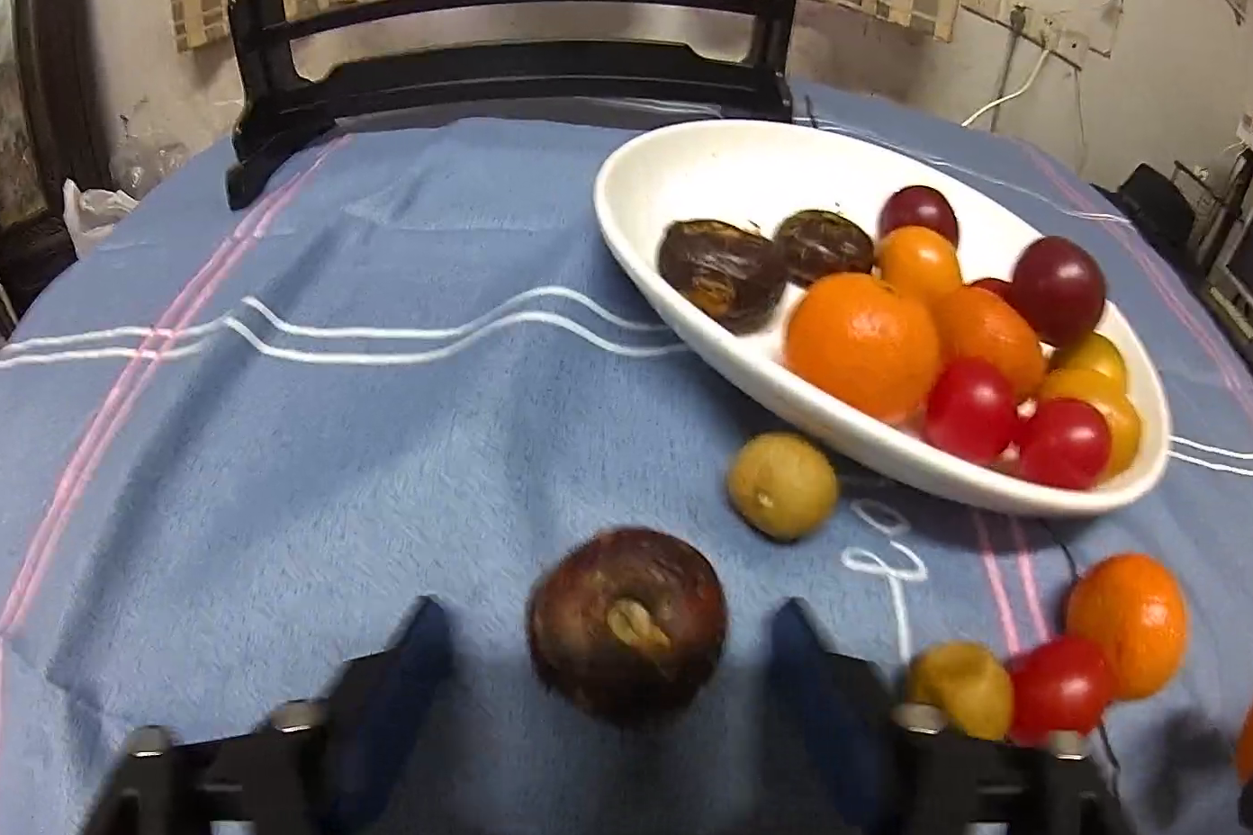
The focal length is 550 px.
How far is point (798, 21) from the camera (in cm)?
71.0
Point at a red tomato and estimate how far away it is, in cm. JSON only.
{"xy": [969, 406], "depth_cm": 12.6}
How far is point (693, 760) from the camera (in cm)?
10.2
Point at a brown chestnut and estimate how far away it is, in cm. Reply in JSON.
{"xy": [628, 616], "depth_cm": 10.4}
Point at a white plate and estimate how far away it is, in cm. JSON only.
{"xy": [729, 170], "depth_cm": 23.9}
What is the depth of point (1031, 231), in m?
0.218
